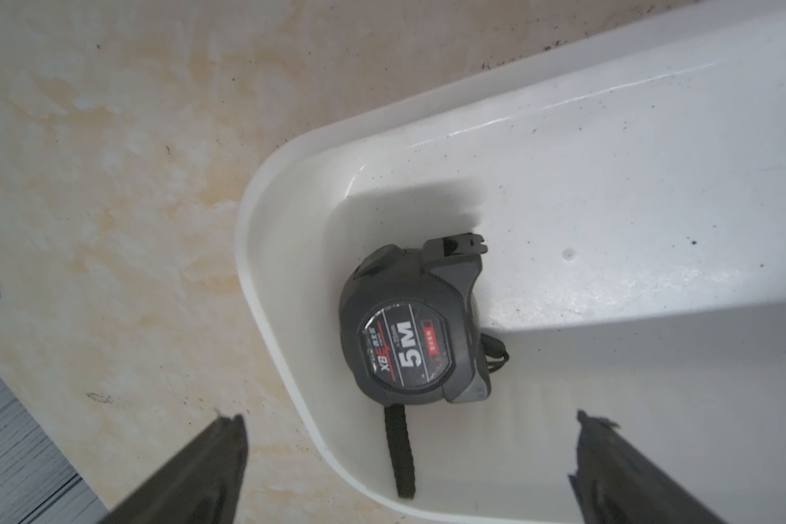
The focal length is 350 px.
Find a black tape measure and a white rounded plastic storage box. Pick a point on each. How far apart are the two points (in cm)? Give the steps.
Black tape measure: at (416, 349), depth ~ 14.9 cm
White rounded plastic storage box: at (660, 164), depth ~ 13.8 cm
Offset across the image ~ 11.9 cm
Depth offset = 14.9 - 13.8 = 1.1 cm
Straight-line distance = sqrt(offset across the image**2 + depth offset**2) = sqrt(11.9**2 + 1.1**2) = 12.0 cm
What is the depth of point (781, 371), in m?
0.15
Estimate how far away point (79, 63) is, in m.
0.18
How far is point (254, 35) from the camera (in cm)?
15.7
